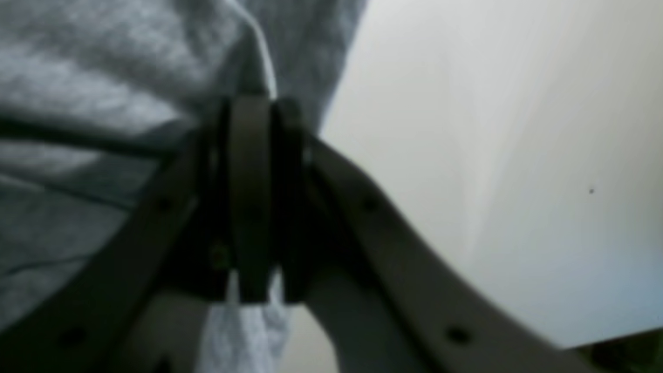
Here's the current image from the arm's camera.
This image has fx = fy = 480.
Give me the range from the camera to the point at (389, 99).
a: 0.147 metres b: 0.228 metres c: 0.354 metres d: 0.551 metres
b
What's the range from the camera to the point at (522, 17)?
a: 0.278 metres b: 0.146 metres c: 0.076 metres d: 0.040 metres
a
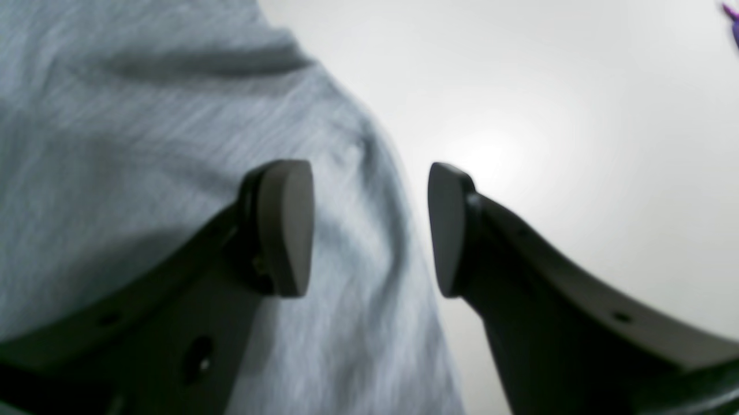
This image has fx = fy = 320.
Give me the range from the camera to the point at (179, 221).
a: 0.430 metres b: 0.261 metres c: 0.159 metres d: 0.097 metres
c
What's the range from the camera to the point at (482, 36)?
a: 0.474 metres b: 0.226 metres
b
